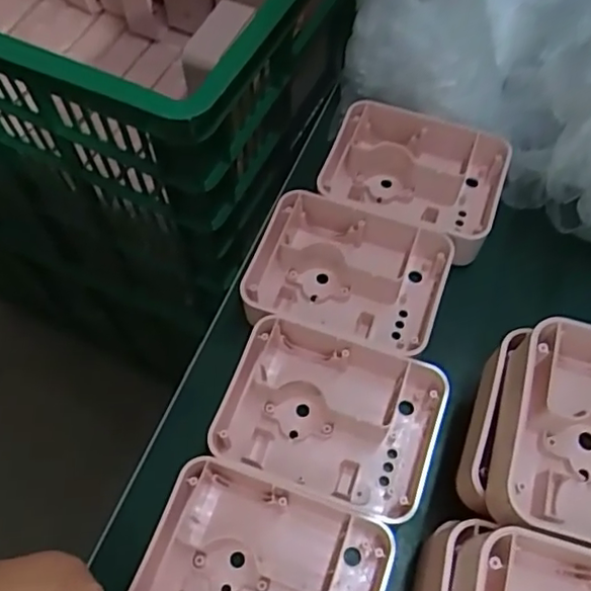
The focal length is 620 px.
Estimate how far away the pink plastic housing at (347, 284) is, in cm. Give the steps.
Edges: (255, 252), (438, 307)
Physical size ≈ 13.6 cm
Size in pixels = √((438 − 255)² + (307 − 252)²) = 191 px
Distance from the camera = focal length × physical size / size in pixels = 620 × 13.6 / 191 = 44.1 cm
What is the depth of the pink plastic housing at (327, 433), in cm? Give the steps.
Edges: (233, 374), (432, 452)
Physical size ≈ 13.4 cm
Size in pixels = √((432 − 233)² + (452 − 374)²) = 214 px
Distance from the camera = focal length × physical size / size in pixels = 620 × 13.4 / 214 = 38.8 cm
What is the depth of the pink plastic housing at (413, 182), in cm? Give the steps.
Edges: (335, 138), (497, 209)
Physical size ≈ 13.4 cm
Size in pixels = √((497 − 335)² + (209 − 138)²) = 177 px
Distance from the camera = focal length × physical size / size in pixels = 620 × 13.4 / 177 = 46.9 cm
